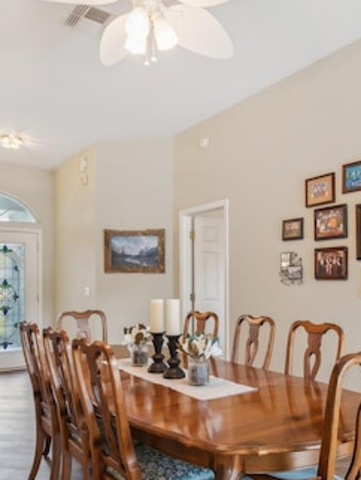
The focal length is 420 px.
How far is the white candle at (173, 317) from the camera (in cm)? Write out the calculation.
Opposite edges: (172, 298), (173, 335)
Actual size ≈ 19.5 cm
Size in the image = √((173 - 172)² + (335 - 298)²) = 37 px
Distance from the camera = focal length × actual size / size in the image = 420 × 19.5 / 37 = 221.4 cm
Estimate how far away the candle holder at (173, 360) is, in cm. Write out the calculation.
Opposite edges: (173, 335), (174, 379)
Actual size ≈ 23.5 cm
Size in the image = √((174 - 173)² + (379 - 335)²) = 44 px
Distance from the camera = focal length × actual size / size in the image = 420 × 23.5 / 44 = 224.3 cm
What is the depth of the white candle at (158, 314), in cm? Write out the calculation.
Opposite edges: (157, 298), (157, 333)
Actual size ≈ 18.5 cm
Size in the image = 333 - 298 = 35 px
Distance from the camera = focal length × actual size / size in the image = 420 × 18.5 / 35 = 222.0 cm
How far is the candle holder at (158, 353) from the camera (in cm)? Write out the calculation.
Opposite edges: (157, 332), (157, 373)
Actual size ≈ 22.9 cm
Size in the image = 373 - 332 = 41 px
Distance from the camera = focal length × actual size / size in the image = 420 × 22.9 / 41 = 234.6 cm
